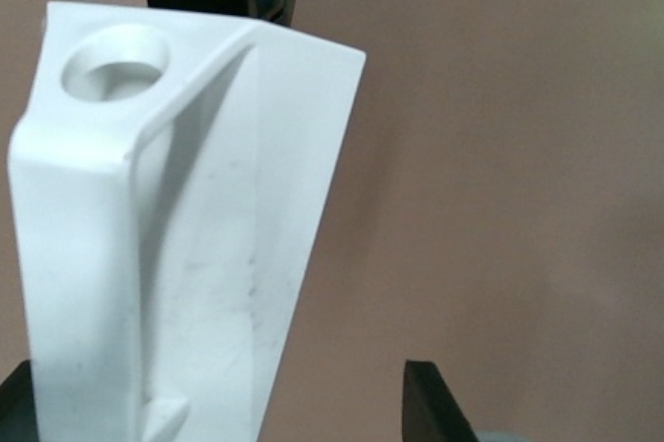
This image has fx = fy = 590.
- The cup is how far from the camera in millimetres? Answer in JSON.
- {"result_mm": 139}
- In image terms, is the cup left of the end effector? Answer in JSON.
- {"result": true}
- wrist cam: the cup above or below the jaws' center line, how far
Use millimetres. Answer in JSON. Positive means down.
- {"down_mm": -44}
